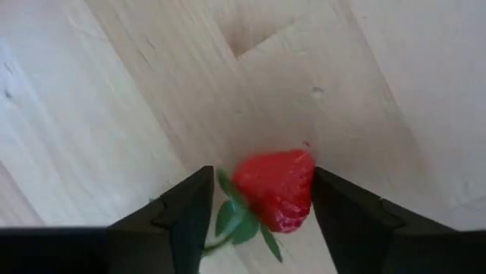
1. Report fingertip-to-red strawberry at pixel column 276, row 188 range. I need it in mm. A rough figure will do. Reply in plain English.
Close to 15 mm.
